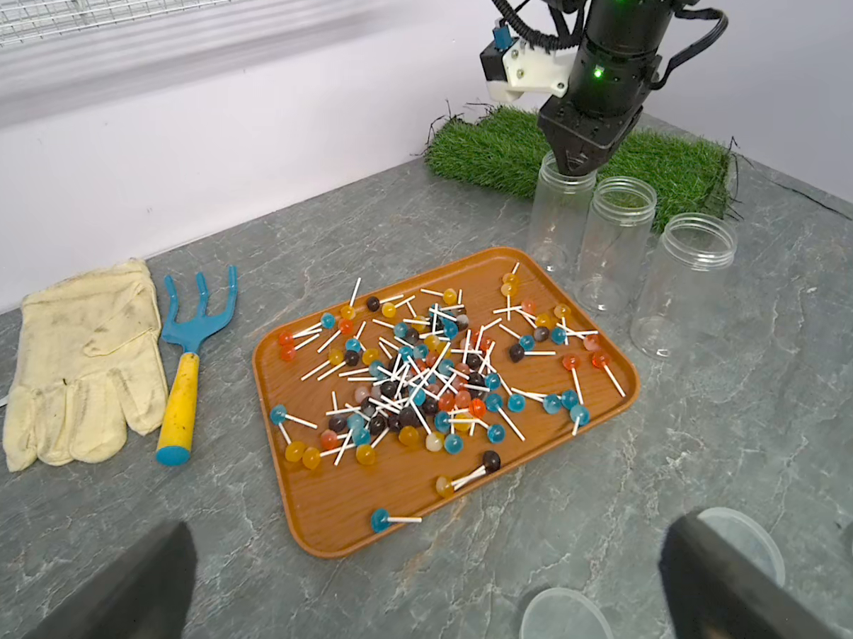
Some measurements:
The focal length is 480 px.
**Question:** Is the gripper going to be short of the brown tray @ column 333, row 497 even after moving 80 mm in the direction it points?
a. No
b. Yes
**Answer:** b

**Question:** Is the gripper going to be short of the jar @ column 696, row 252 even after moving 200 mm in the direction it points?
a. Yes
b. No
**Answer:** a

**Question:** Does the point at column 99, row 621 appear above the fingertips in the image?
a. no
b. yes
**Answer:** a

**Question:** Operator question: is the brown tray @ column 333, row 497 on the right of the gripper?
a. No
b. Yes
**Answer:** a

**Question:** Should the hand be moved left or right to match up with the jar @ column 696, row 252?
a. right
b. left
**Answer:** a

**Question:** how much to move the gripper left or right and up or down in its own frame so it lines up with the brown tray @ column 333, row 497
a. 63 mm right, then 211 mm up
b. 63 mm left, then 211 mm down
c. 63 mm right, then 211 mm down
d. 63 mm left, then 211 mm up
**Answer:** b

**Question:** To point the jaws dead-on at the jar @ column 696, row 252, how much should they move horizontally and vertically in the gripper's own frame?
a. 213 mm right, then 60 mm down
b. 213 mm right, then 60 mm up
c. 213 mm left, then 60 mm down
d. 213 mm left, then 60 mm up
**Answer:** a

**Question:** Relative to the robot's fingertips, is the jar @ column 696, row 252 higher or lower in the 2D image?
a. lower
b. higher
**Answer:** b

